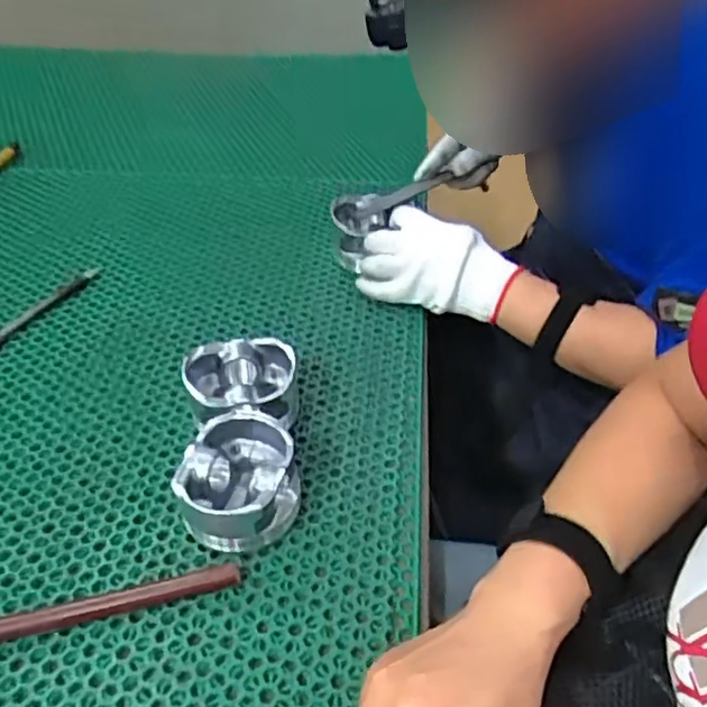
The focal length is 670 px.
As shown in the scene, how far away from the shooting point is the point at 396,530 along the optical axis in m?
0.475

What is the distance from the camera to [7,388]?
0.584m

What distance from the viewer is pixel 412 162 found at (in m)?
1.162

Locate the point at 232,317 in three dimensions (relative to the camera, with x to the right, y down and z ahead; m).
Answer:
(-0.115, -0.035, 0.644)

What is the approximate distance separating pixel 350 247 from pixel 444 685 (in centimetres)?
45.3

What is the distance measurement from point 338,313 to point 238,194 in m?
0.245

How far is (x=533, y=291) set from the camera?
1.995 ft

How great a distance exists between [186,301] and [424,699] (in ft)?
1.524

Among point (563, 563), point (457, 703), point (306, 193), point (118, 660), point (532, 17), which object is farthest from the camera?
point (306, 193)

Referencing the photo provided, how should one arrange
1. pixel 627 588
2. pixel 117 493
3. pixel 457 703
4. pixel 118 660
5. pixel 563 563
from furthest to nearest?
pixel 117 493
pixel 118 660
pixel 627 588
pixel 563 563
pixel 457 703

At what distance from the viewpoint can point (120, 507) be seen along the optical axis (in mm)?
493

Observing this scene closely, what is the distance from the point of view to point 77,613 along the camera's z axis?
1.393 ft

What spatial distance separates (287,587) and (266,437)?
110 mm

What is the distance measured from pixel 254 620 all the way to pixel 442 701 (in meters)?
0.172

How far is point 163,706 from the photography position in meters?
0.393

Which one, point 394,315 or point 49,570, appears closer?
point 49,570

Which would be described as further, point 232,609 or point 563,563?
point 232,609

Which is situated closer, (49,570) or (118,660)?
(118,660)

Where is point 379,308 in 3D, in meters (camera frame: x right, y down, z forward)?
(0.026, -0.044, 0.648)

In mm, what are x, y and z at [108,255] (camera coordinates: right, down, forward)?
(-257, -103, 718)

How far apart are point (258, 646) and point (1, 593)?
0.585 ft

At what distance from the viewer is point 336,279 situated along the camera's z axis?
0.684 metres

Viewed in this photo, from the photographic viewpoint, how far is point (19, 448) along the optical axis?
53.7 centimetres
